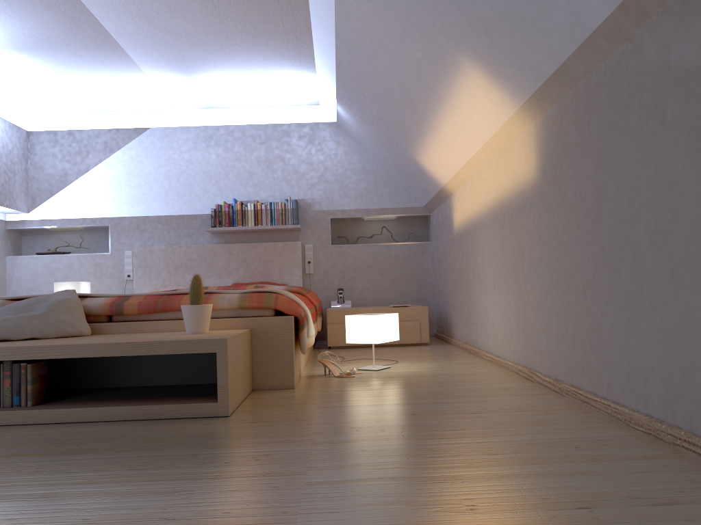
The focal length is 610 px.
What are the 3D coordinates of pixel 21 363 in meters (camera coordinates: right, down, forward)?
(-1.33, 0.41, 2.45)

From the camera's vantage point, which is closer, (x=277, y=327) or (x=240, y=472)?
(x=240, y=472)

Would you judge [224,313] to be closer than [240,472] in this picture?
No

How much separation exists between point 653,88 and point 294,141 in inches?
182

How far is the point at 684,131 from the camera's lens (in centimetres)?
164

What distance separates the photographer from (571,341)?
2.51m

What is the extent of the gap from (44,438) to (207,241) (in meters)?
4.06

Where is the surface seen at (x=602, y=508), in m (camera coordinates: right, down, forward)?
(0.52, 0.51, 1.26)

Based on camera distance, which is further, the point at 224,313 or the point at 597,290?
the point at 224,313

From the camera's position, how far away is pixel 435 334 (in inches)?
234

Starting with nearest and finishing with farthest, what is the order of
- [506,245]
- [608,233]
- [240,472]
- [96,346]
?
[240,472]
[608,233]
[96,346]
[506,245]

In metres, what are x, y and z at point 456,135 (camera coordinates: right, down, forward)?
(0.66, -0.80, 3.80)

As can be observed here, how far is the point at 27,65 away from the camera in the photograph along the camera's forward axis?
487cm

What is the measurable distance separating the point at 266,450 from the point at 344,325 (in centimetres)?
328

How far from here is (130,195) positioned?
6075 millimetres

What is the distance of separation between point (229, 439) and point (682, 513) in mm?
1312

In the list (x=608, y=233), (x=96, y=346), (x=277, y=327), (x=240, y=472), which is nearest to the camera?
(x=240, y=472)

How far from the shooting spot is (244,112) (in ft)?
20.1

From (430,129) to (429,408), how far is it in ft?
7.45

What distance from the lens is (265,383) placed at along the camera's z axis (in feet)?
9.88

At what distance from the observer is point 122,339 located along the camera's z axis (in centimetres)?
255

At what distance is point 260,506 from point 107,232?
5.59 metres

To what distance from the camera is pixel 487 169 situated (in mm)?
3790
